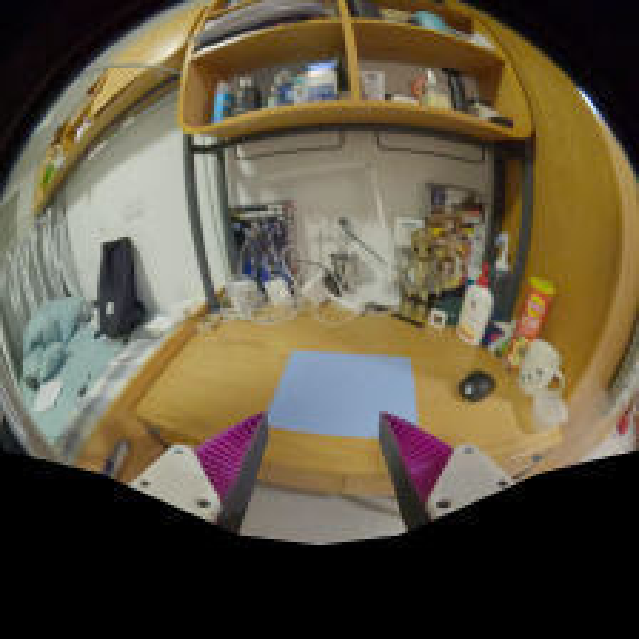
> Can you tell if the wooden desk located at 243,377 is more than 36 in away from the camera?
No.
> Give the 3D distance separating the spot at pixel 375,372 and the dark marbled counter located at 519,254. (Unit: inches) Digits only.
Can't see any dark marbled counter.
> Straight-line distance, the dark bag located at 121,286 to the spot at pixel 164,460 (inches)? Digits only.
47.8
> How far away from the viewer does the spot at pixel 494,203 sit (inches)? Digits only.
22.5
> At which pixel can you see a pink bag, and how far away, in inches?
Not in view.
> Where in the image can you see a light blue mouse mat?
343,395
> Say how far the spot at pixel 420,306 is from the spot at pixel 169,178. (Unit: inches) Digits only.
40.4
